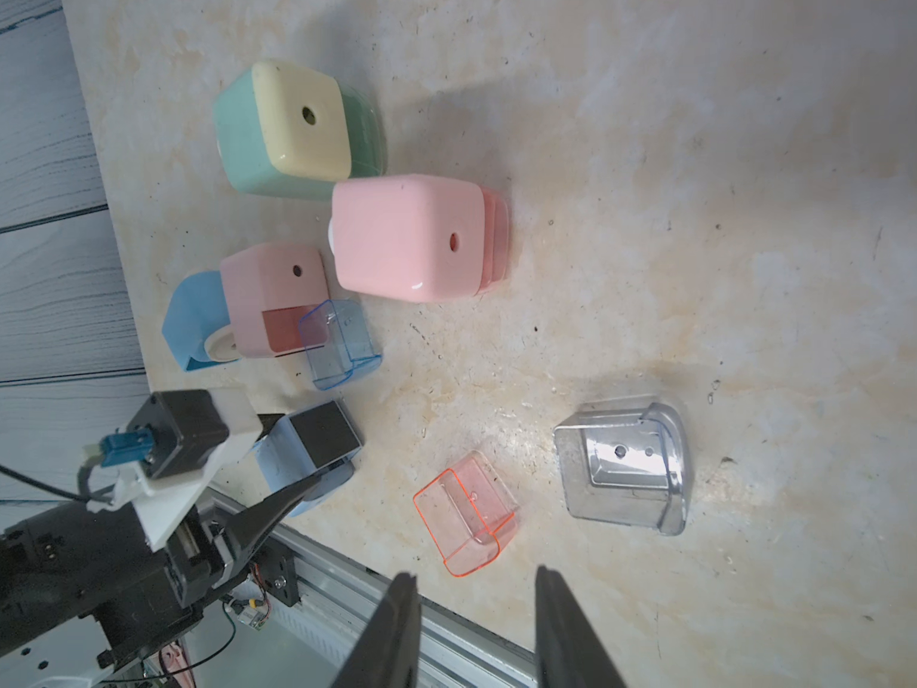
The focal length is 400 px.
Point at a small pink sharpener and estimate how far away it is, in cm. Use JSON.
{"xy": [268, 300], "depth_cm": 29.1}
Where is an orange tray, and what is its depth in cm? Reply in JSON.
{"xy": [465, 510], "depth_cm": 30.1}
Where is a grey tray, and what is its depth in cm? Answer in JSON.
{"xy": [626, 460], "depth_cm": 22.5}
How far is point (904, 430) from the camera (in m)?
0.162
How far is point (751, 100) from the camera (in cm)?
16.6
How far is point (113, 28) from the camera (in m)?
0.438
